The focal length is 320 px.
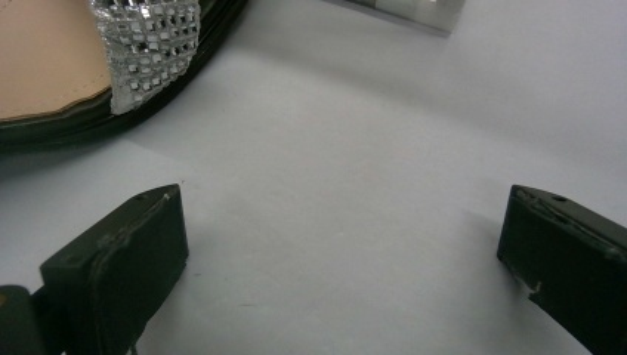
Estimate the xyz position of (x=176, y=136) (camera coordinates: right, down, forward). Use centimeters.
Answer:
(-5.0, -1.5, 11.8)

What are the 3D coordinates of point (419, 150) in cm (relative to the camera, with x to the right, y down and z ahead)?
(3.9, -1.0, 11.7)

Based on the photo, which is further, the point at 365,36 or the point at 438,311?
the point at 365,36

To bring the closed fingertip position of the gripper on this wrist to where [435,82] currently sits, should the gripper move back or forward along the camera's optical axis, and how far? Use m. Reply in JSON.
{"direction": "forward", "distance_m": 0.018}

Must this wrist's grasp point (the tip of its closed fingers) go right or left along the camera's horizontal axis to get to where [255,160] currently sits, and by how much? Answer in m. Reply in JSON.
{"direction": "left", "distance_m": 0.029}

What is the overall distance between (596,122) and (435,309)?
9.9 cm

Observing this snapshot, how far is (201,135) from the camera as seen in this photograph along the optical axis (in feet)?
0.389

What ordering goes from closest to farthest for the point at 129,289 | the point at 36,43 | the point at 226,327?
the point at 129,289 < the point at 226,327 < the point at 36,43

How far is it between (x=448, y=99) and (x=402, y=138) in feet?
0.089

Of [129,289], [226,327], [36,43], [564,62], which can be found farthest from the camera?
[564,62]

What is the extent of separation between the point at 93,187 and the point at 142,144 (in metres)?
0.021

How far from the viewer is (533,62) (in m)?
0.136

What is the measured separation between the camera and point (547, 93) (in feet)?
0.422

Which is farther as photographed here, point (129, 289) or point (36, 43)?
point (36, 43)

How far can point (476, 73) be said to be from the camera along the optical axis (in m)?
0.133

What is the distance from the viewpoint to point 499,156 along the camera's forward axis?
116mm

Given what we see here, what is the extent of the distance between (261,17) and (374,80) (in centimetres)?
6.2

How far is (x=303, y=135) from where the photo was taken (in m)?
0.119

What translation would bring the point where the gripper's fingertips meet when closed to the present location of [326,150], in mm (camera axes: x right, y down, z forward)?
(-4, -16, 4)

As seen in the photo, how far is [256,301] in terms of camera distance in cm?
9.4

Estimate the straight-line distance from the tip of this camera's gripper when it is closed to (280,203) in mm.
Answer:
20

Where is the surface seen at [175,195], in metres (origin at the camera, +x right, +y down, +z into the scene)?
(-0.034, 0.005, 0.079)

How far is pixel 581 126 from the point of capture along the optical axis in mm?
122

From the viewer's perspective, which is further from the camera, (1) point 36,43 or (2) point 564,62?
(2) point 564,62

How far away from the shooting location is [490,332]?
0.091 m

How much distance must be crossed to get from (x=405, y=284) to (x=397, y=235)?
15mm

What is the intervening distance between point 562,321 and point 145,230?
0.300ft
